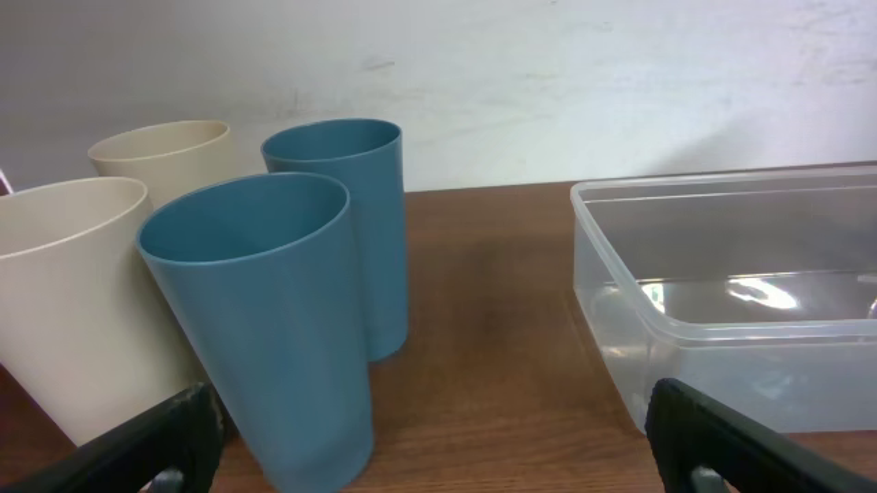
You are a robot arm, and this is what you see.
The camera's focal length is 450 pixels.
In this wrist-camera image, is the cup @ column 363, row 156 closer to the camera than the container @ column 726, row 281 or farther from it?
Closer.

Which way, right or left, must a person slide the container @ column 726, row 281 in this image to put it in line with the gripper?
Left.

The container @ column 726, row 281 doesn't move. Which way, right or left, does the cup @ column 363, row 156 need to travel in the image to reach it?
Right.

